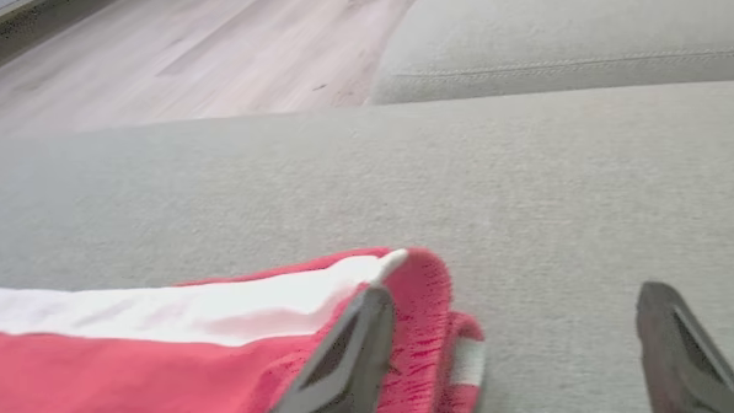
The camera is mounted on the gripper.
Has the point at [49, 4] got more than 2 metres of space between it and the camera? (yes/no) Yes
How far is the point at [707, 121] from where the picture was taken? 0.34 metres
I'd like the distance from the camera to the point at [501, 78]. 0.59 metres
